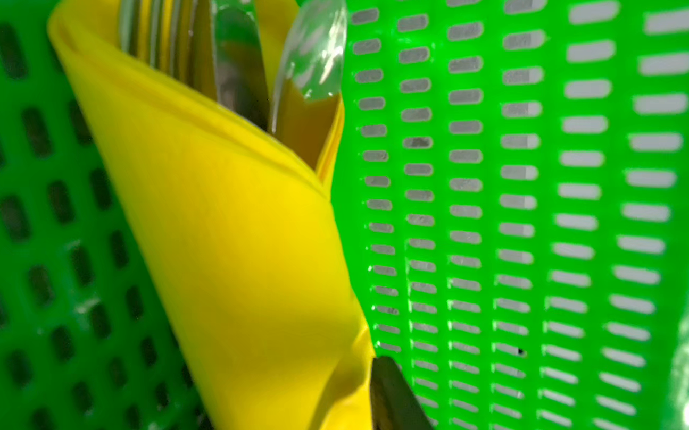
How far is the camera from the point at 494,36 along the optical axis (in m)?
0.10

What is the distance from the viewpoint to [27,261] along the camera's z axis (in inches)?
2.25

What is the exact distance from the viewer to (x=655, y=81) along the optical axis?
94 millimetres

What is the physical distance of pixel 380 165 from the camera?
12.9 centimetres

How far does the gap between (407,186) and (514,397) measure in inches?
3.36

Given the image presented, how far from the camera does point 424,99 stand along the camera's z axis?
0.379ft

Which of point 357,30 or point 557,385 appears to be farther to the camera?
point 557,385

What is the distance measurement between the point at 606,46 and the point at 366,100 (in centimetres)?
6.4

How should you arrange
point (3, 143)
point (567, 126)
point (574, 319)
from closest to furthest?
point (3, 143)
point (567, 126)
point (574, 319)

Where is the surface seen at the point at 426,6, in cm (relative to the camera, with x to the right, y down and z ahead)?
(2.4, -5.8, 10.3)

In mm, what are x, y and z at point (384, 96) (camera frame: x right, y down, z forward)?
(13, -37, 118)

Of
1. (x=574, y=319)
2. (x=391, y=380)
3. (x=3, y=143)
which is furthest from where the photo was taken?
(x=574, y=319)

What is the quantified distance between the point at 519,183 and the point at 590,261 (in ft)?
0.10

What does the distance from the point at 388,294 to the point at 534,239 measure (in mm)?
57

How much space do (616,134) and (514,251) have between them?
1.71 inches

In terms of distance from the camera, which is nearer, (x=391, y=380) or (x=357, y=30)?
(x=391, y=380)

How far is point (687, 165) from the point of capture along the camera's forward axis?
3.93 inches

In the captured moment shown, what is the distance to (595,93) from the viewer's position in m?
0.10

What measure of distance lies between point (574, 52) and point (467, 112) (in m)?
0.03

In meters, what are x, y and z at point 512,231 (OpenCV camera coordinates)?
(0.054, 0.004, 0.125)

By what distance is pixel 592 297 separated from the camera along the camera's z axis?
12.4 centimetres

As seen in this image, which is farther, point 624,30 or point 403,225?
point 403,225

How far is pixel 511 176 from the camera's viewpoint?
0.387 feet
